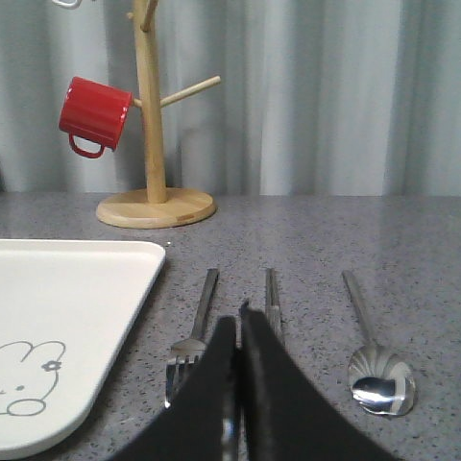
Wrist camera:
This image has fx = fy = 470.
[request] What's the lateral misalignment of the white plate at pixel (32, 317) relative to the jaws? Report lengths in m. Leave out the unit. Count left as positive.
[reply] +0.155
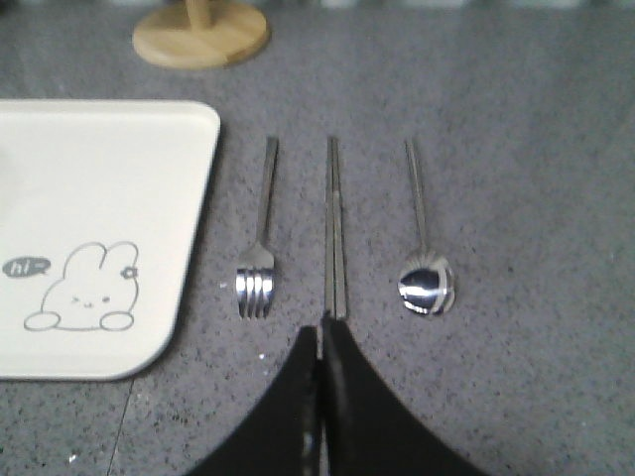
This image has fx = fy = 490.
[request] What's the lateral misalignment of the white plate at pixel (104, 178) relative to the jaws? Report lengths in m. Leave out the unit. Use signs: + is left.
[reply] +0.173
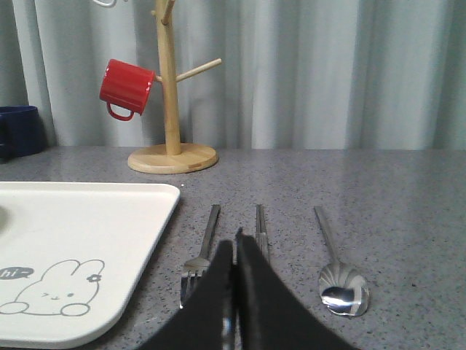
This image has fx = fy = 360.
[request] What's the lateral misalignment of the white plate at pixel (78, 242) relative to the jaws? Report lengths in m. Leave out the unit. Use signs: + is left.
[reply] +0.154
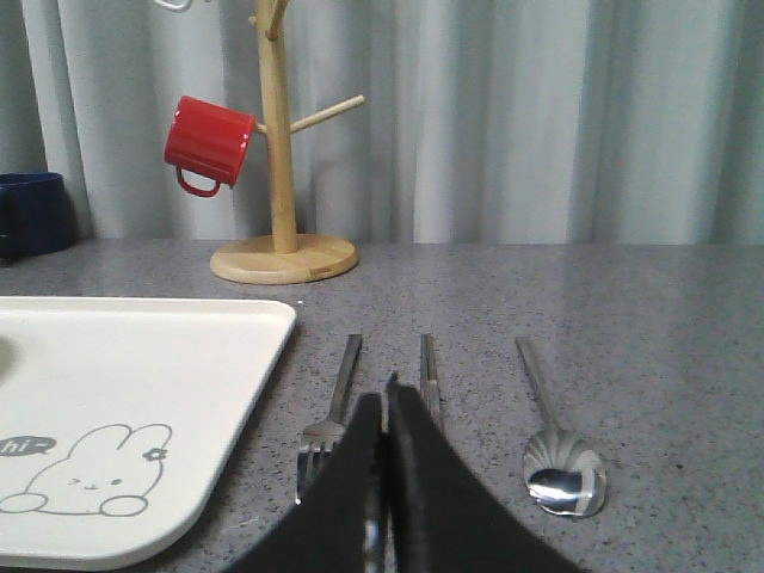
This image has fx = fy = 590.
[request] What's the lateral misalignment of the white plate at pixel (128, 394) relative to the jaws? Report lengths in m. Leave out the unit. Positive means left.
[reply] +0.155
